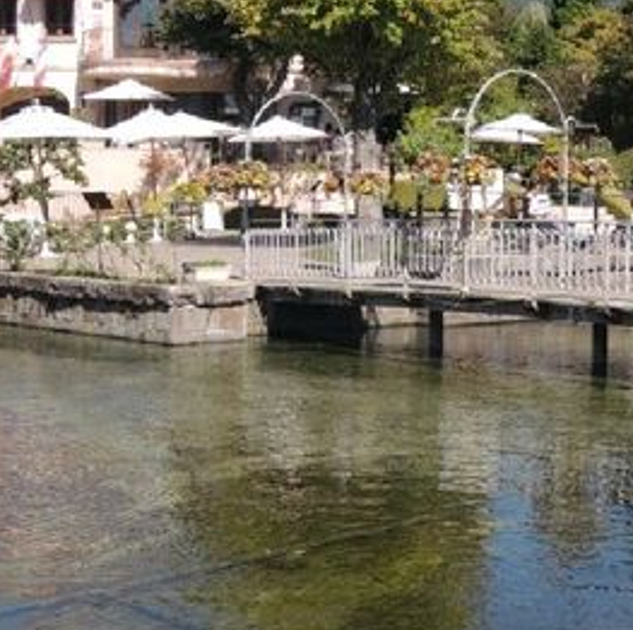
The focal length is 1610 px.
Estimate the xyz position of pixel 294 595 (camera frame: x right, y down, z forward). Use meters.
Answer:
(-0.18, 2.46, 14.28)

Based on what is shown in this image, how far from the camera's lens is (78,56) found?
57678 millimetres

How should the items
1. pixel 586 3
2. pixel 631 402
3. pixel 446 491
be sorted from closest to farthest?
pixel 446 491, pixel 631 402, pixel 586 3

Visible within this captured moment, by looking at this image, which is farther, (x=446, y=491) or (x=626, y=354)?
(x=626, y=354)

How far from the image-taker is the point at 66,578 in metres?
14.9

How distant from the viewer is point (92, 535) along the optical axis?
16.5 m

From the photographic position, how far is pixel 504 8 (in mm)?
63621

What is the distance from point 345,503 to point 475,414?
20.1 ft

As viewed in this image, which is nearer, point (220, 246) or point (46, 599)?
point (46, 599)

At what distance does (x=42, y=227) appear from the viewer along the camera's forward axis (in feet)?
120

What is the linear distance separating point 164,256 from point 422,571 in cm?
1954

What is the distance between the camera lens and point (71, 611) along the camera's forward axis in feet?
45.6

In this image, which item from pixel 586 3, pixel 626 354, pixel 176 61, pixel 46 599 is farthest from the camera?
pixel 586 3

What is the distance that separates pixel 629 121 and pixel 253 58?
13.5 m

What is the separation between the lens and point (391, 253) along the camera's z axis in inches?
1131

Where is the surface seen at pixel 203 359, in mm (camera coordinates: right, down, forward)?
(-1971, 781, 28777)

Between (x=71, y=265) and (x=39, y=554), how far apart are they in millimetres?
18807

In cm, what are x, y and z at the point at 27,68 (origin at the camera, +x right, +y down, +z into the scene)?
(-1012, -871, 5815)

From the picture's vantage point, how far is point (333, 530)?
1653 centimetres

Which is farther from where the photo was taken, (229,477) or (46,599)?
(229,477)

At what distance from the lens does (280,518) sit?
1710cm

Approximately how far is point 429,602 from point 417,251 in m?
14.4

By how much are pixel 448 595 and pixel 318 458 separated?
237 inches
